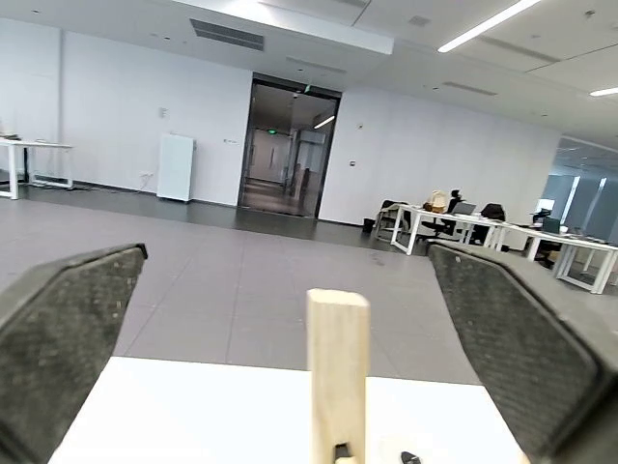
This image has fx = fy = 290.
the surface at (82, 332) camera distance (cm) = 7
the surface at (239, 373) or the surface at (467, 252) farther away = surface at (239, 373)
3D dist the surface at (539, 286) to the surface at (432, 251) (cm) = 4
